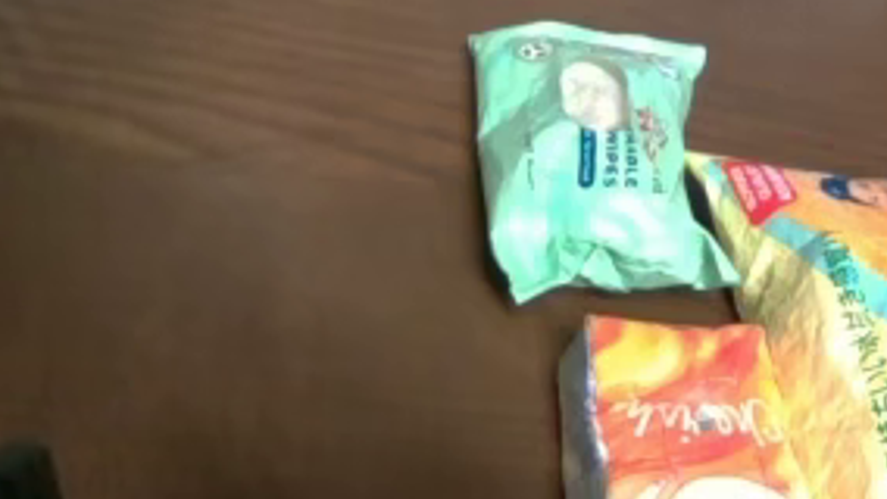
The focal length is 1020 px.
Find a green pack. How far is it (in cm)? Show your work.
Position in the image: (585, 95)
Endpoints: (481, 171), (683, 148)
Size in pixels = sqrt((683 - 481)^2 + (171 - 148)^2) = 203 px
Actual size ≈ 6.2 cm
Distance = focal length * actual size / size in pixels = 1020 * 6.2 / 203 = 31.2 cm
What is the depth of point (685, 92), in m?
0.337
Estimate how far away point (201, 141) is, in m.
0.310
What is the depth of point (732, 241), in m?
0.297
